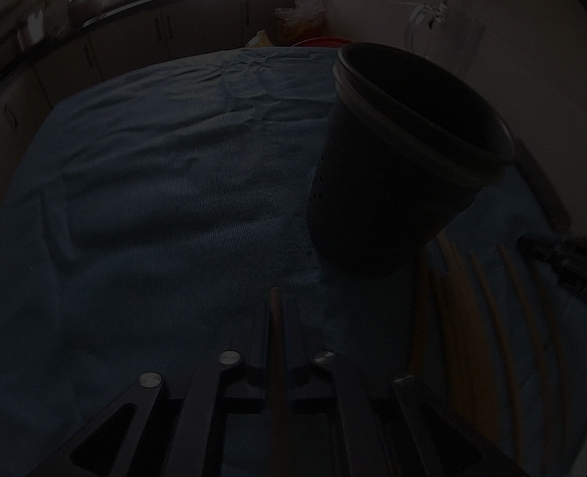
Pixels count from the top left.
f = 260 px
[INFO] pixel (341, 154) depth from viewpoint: 3.6 inches
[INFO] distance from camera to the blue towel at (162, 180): 6.5 inches
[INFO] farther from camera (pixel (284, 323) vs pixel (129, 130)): Pixel (129, 130)
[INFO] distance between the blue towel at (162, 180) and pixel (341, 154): 5.3 inches
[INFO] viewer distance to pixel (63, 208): 5.6 inches
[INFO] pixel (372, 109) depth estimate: 2.6 inches
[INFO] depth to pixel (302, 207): 6.4 inches
